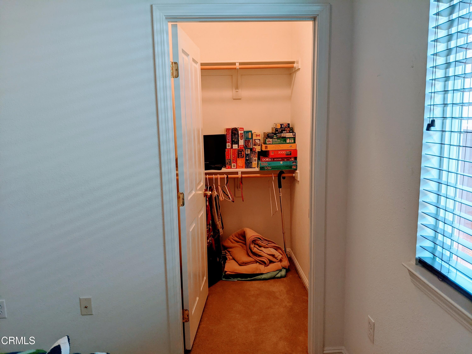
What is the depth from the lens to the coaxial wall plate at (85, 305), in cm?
221.0
